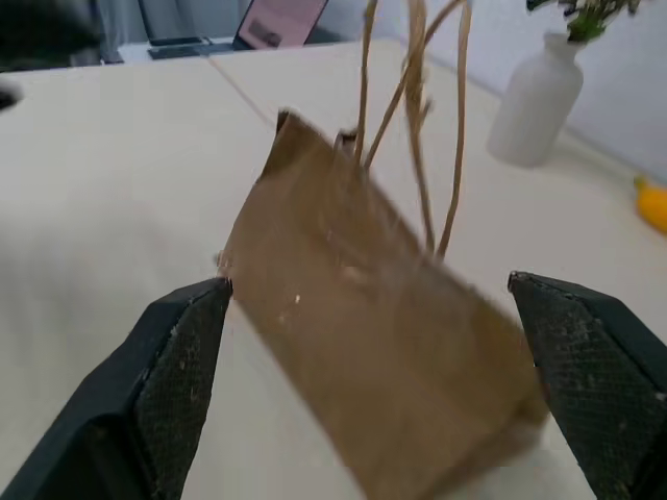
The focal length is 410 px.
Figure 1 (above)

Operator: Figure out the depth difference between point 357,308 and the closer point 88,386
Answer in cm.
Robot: 17.2 centimetres.
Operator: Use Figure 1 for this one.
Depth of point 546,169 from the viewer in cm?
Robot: 52.5 centimetres.
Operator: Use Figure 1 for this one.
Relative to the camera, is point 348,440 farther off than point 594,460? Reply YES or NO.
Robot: YES.
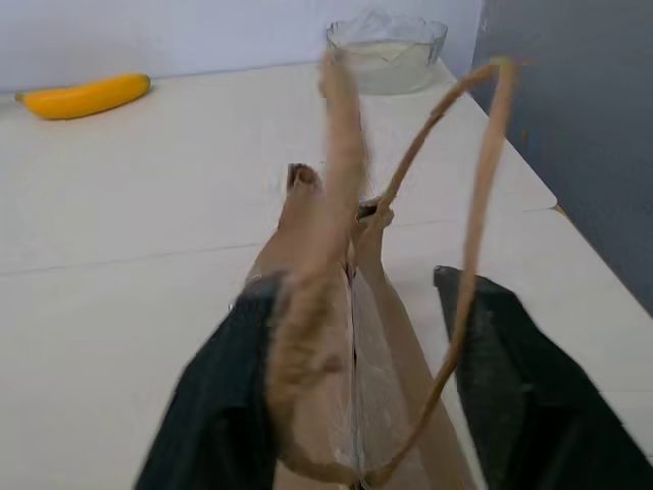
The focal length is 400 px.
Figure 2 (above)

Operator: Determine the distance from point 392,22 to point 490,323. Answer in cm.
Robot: 62.7 centimetres.
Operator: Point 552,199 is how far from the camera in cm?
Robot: 36.6 centimetres.
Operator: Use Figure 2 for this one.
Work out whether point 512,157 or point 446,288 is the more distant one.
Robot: Point 512,157.
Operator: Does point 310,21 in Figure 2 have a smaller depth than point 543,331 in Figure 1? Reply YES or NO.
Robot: NO.
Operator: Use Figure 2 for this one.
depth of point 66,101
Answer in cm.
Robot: 54.2 centimetres.
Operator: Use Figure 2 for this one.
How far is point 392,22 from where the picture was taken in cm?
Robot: 59.0 centimetres.
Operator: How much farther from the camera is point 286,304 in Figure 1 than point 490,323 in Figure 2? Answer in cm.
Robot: 19.0 centimetres.
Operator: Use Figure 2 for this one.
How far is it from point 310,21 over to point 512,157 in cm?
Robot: 37.4 centimetres.
